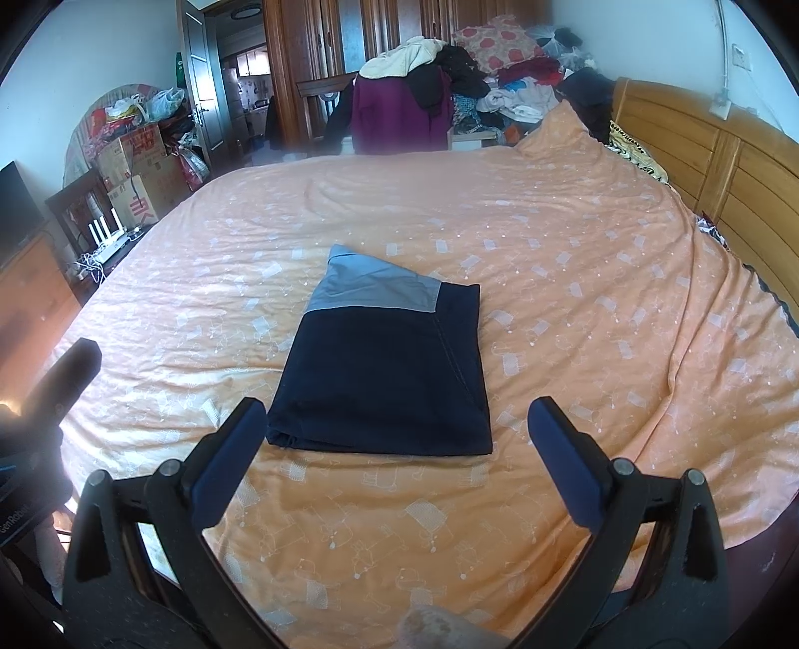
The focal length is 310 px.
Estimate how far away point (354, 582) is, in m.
0.214
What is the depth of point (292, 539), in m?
0.245
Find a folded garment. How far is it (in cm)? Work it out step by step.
Location: (385, 370)
Edge pixels: (291, 345), (481, 359)
Size in the image = √((481 − 291)² + (359 − 345)²) = 191 px
Physical size ≈ 26.1 cm
Distance from the camera = focal length × physical size / size in the image = 310 × 26.1 / 191 = 42.4 cm
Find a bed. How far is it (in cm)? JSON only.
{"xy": [575, 280], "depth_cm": 48.9}
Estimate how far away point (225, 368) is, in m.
0.412
